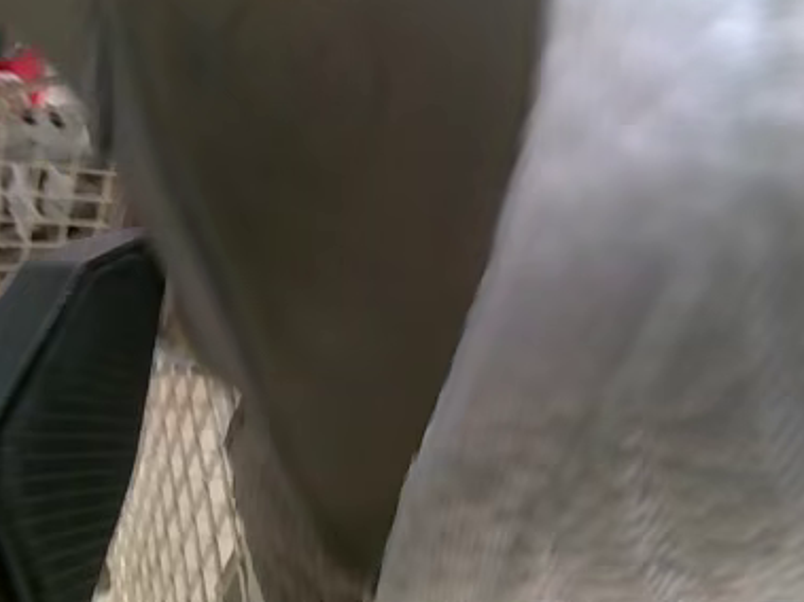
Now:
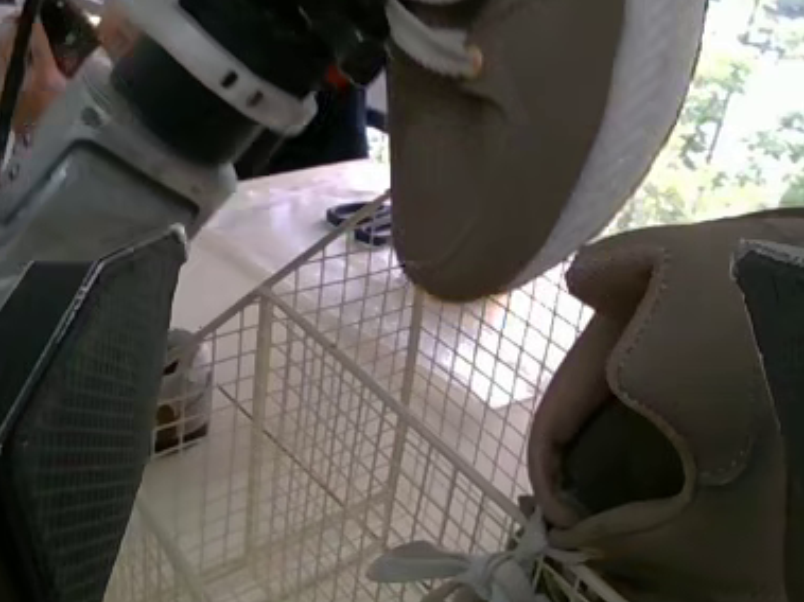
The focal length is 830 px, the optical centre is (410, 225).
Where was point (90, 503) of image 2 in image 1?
on the gripper
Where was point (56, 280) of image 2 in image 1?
on the gripper
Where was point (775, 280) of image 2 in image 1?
on the gripper
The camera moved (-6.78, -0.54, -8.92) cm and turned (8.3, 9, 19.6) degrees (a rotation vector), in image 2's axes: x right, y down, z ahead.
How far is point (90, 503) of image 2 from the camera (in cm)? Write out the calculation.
Same point in image 1: it moves with the camera, so can't triangulate
Depth ≈ 7.3 cm
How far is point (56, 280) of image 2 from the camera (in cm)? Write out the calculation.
Same point in image 1: it moves with the camera, so can't triangulate
Depth ≈ 7.9 cm
